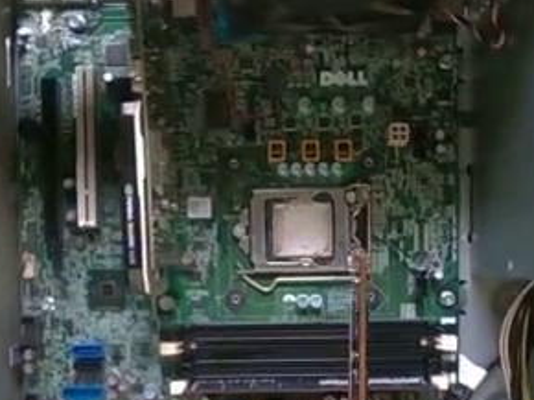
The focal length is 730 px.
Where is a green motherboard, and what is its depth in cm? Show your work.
Position in the image: (299, 152)
Edge pixels: (20, 227), (456, 224)
Span in pixels = sqrt((456 - 20)^2 + (227 - 224)^2) = 436 px
Actual span ≈ 24.3 cm
Distance = focal length * actual span / span in pixels = 730 * 24.3 / 436 = 40.7 cm
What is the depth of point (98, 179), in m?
0.40
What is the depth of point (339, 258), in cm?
40.3
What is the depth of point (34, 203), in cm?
40.3
